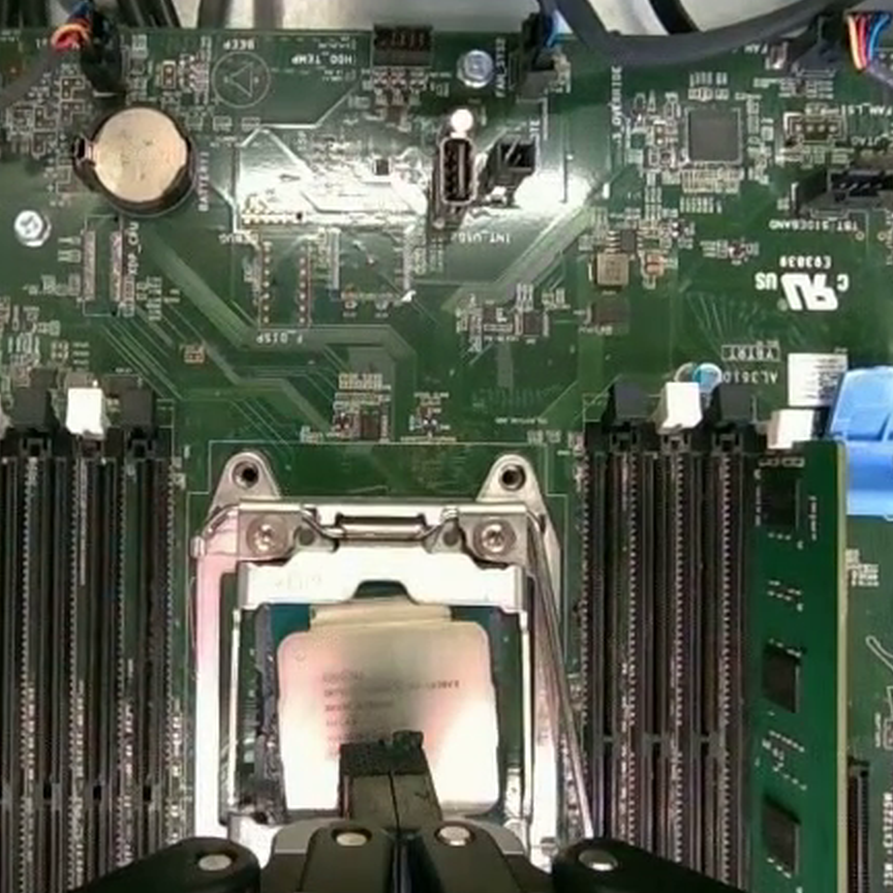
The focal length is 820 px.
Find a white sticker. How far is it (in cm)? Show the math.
Location: (811, 371)
Edge pixels: (788, 380), (840, 380)
Size in the image = 840 - 788 = 52 px
True size: about 1.1 cm
Distance = focal length * true size / size in the image = 820 * 1.1 / 52 = 17.3 cm
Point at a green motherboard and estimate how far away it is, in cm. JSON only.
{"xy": [738, 226], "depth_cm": 17.5}
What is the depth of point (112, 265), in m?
0.174
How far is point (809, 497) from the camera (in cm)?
14.9
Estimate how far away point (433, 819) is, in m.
0.121
